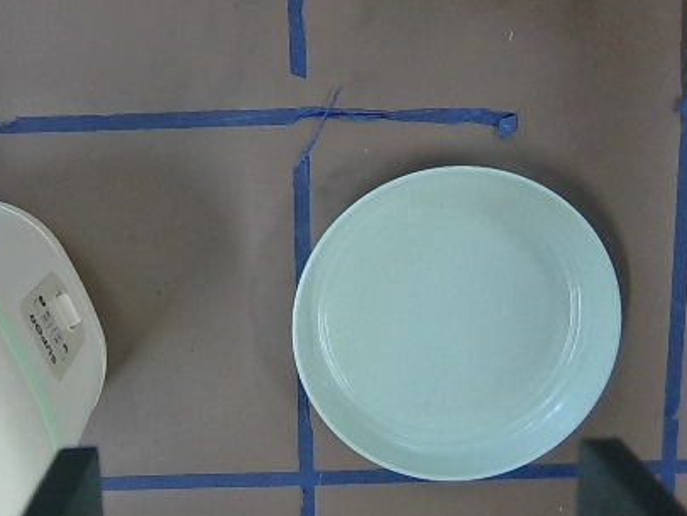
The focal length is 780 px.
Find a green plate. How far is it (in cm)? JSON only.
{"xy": [459, 303], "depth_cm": 49.1}
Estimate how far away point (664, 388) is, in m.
0.507
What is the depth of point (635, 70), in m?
0.475
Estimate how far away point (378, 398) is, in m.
0.498
